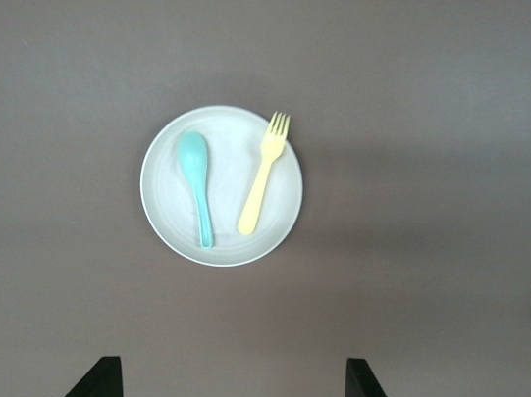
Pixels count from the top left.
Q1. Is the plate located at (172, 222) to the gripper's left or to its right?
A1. left

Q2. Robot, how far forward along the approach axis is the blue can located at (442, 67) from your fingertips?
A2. This photo doesn't show any blue can.

